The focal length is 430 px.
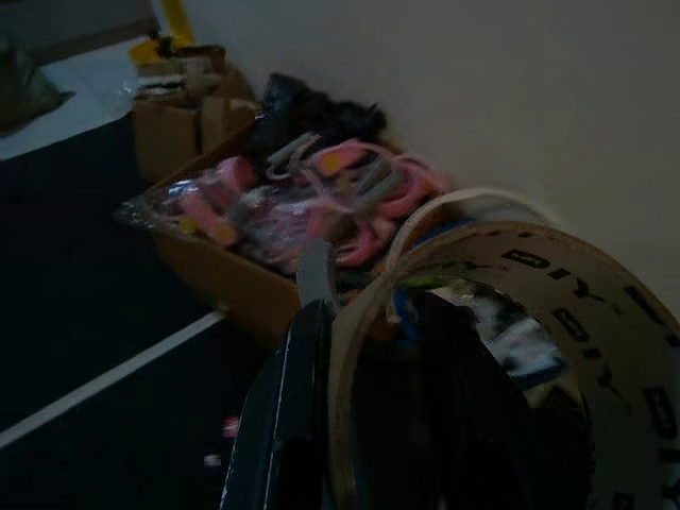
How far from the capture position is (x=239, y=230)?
769 mm

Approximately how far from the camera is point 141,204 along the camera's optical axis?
2.631ft

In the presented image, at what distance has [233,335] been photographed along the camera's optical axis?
39.29 inches

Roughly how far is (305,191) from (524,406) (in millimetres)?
742

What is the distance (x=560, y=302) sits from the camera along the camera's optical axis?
0.290 feet

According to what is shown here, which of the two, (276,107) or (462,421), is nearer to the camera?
(462,421)

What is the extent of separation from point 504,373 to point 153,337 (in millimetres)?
1068

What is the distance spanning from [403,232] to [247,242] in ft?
0.893

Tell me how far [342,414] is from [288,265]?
0.647 meters

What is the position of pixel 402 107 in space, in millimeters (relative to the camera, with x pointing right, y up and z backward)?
(117, 272, -845)

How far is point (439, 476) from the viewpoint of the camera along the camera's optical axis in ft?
0.242

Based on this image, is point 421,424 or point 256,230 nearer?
point 421,424

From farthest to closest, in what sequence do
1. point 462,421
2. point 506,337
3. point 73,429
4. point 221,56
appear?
point 221,56 → point 73,429 → point 506,337 → point 462,421

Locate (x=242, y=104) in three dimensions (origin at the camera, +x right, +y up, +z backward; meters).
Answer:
(-0.258, 0.376, -1.139)

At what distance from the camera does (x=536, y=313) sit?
4.07 inches

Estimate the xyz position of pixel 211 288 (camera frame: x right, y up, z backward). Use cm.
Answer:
(-26.0, -8.0, -87.5)

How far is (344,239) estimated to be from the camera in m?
0.764

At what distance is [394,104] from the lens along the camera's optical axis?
0.856m

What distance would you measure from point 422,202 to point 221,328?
21.93 inches

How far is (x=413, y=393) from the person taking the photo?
3.43 inches

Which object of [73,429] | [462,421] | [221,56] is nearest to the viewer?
[462,421]

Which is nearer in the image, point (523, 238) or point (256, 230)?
point (523, 238)

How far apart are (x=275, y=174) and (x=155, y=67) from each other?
2.131ft
